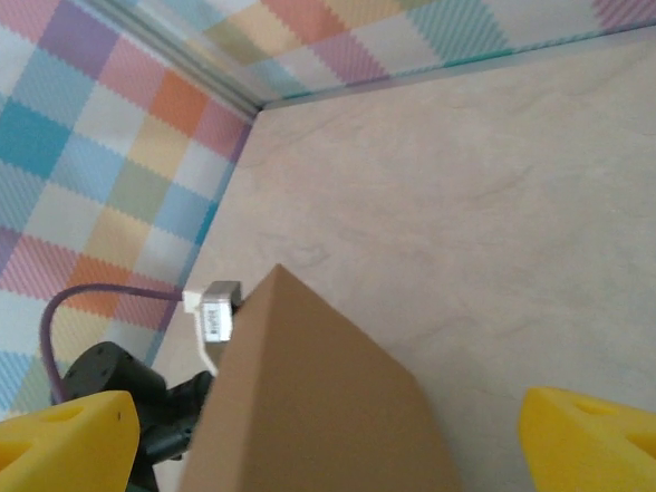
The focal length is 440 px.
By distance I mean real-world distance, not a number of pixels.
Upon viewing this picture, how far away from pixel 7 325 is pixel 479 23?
756 millimetres

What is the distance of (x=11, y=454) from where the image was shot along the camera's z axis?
0.071 metres

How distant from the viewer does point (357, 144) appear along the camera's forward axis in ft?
1.904

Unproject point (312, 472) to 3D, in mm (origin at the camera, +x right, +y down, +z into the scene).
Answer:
(-6, 90, 173)

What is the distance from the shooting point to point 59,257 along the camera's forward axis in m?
0.680

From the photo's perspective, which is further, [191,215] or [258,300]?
[191,215]

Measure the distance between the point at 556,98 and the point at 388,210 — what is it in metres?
0.195

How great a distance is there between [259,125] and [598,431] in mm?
785

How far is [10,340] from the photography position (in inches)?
25.58

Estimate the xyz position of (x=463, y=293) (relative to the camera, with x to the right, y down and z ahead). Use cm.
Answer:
(12.2, 4.3, 39.8)

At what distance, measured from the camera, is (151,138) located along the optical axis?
0.750m

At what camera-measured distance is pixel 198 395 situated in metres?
0.364

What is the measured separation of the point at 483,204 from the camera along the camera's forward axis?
418 mm

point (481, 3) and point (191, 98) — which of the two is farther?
point (191, 98)

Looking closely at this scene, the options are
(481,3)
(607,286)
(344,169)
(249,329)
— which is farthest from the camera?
(344,169)

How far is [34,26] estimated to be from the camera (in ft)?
2.036

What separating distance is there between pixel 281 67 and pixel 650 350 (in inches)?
23.95

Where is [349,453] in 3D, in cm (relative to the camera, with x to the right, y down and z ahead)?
(1.0, 9.7, 20.4)

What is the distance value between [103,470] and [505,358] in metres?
0.332

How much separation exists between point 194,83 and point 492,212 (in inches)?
23.86

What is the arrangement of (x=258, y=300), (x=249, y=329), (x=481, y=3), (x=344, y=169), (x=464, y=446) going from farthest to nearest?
(x=344, y=169) → (x=481, y=3) → (x=464, y=446) → (x=258, y=300) → (x=249, y=329)

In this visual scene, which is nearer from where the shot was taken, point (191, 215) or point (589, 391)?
point (589, 391)

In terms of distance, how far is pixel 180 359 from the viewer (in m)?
0.685
